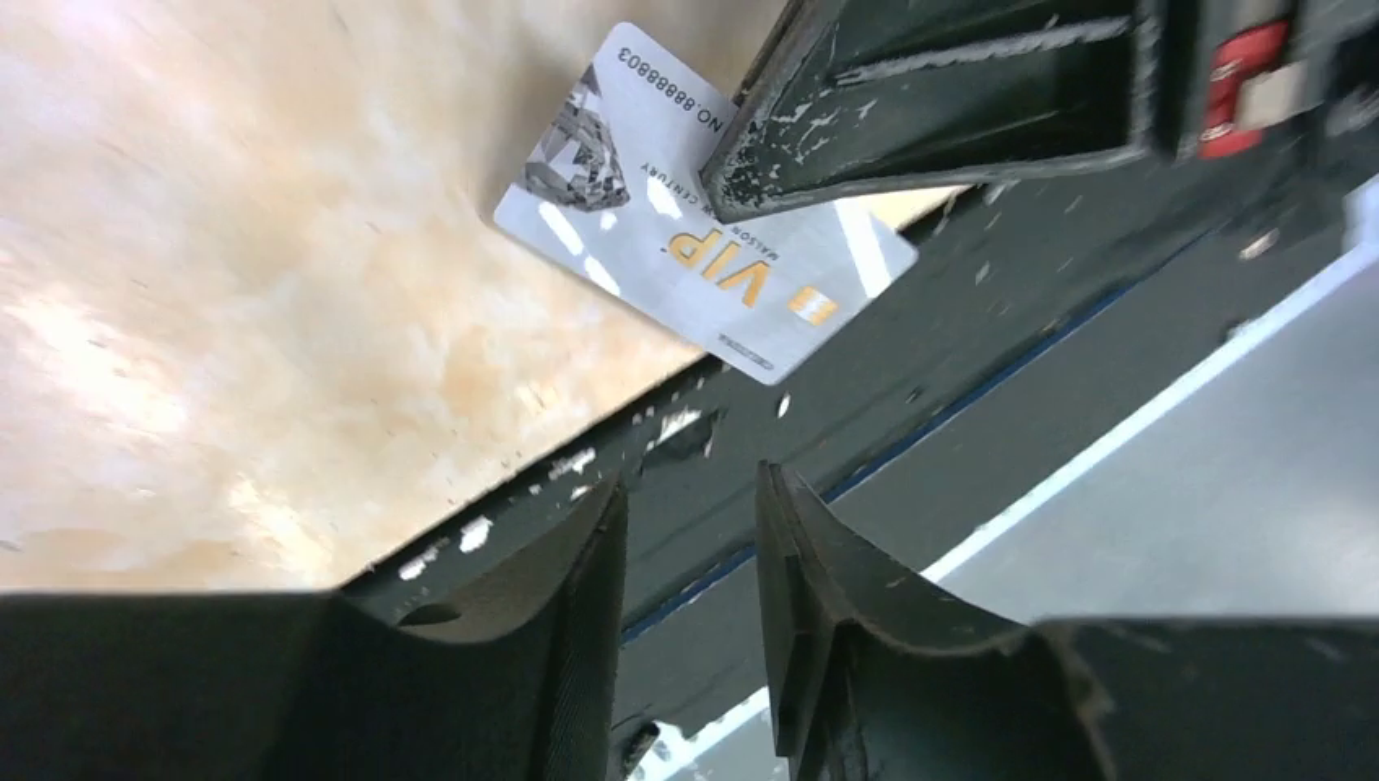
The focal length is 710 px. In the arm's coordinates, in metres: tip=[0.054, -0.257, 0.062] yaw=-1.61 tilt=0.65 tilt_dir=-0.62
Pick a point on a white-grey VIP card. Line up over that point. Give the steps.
White-grey VIP card: at (753, 285)
Spot straight below the gripper: (627, 401)
Gap right in the image: about 0.030 m
Gap up in the image: about 0.034 m
Image right, in the arm's axes = (cos(yaw), sin(yaw)) = (cos(-1.61), sin(-1.61)) = (-0.039, -0.999)
Image up, in the arm's axes = (-sin(yaw), cos(yaw)) = (0.999, -0.039)
Move = gap right * image right + gap up * image up = 0.030 * (-0.039, -0.999) + 0.034 * (0.999, -0.039) = (0.033, -0.031) m
Target = tip + move = (0.054, -0.257) + (0.033, -0.031) = (0.087, -0.288) m
Length of the move = sqrt(0.033^2 + (-0.031)^2) = 0.045 m
Already lined up (within 0.02 m)? 0.045 >= 0.02, so no
